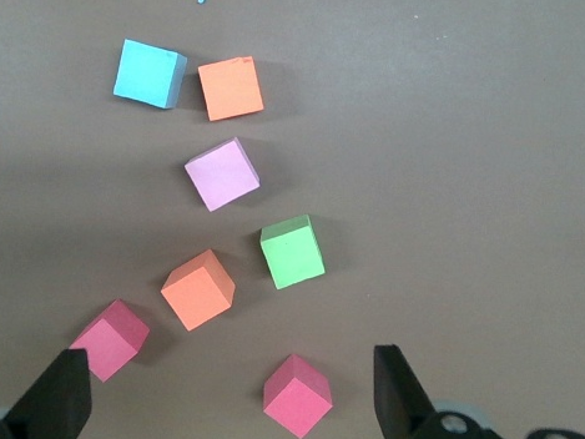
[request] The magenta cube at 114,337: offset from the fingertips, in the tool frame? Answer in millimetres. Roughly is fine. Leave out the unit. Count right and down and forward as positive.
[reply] -161, 172, 380
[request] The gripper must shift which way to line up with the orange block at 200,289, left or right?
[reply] left
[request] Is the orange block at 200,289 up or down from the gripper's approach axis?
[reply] down
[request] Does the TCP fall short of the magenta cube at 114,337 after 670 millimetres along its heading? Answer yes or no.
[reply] no
